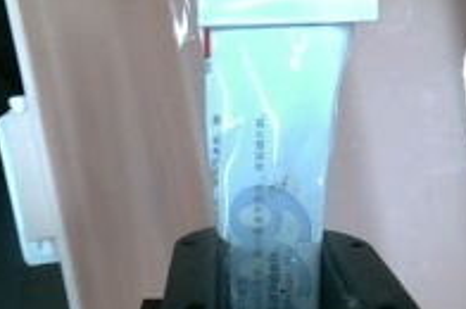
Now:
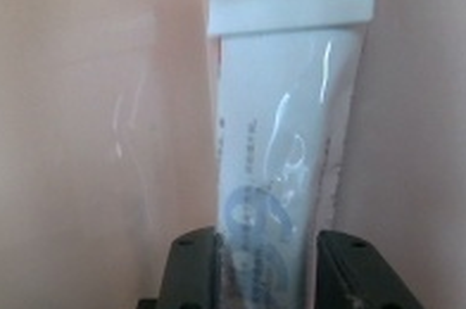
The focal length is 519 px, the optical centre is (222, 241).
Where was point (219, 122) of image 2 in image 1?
[187, 84]
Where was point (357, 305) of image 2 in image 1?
on the gripper
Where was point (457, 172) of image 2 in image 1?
hidden
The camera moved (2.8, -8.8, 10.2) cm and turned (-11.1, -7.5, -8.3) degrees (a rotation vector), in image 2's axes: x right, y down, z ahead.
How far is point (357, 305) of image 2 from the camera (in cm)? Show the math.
Match in image 1: it moves with the camera, so can't triangulate
Depth ≈ 7.6 cm
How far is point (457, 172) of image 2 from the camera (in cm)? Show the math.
Match in image 1: hidden, so can't triangulate
Depth ≈ 10.6 cm
